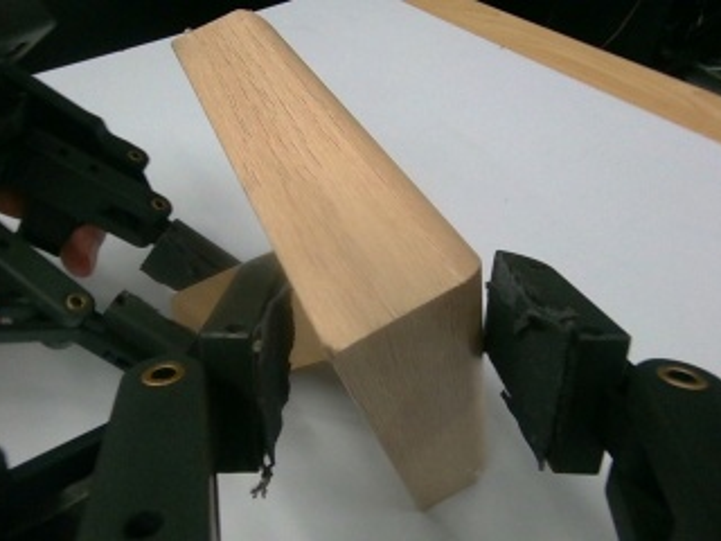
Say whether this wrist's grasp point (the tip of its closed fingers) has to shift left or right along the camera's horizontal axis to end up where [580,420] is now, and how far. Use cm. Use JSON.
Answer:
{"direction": "right", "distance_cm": 2.9}

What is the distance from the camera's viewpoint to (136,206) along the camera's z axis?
0.170 m

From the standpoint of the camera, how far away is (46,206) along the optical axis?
16.9 cm

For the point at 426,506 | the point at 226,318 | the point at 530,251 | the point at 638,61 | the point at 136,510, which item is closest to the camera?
the point at 136,510

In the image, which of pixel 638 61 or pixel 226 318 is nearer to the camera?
pixel 226 318

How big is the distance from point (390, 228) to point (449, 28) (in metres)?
0.408

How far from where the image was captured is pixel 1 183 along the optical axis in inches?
6.28

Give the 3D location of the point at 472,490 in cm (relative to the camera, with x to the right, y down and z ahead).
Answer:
(3.8, 7.6, 17.0)

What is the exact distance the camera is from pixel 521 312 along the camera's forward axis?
0.083 metres

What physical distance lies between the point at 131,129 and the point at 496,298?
0.318 metres

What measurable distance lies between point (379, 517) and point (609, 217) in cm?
19.3

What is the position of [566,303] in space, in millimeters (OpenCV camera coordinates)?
(33, 5, 80)

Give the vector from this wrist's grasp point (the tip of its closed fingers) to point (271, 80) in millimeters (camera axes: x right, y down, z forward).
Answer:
(-27, -55, 12)

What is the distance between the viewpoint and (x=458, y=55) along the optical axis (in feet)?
1.291

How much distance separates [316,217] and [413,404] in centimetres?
4.0

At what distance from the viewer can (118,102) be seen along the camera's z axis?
357mm

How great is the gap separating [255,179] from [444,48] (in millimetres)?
358

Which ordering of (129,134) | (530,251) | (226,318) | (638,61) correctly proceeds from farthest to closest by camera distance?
(638,61) > (129,134) > (530,251) > (226,318)

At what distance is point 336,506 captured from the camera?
168 millimetres

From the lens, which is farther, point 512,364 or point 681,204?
point 681,204

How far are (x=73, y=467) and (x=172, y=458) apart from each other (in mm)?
18

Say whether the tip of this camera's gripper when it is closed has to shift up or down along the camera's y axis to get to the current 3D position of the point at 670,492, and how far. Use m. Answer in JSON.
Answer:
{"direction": "down", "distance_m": 0.018}

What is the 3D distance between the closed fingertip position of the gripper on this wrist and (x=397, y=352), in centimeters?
3.3

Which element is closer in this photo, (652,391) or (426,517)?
(652,391)

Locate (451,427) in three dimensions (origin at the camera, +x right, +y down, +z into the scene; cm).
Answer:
(2.1, 3.6, 11.5)

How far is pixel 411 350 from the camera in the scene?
0.267 ft

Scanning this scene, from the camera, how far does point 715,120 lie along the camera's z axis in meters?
0.358
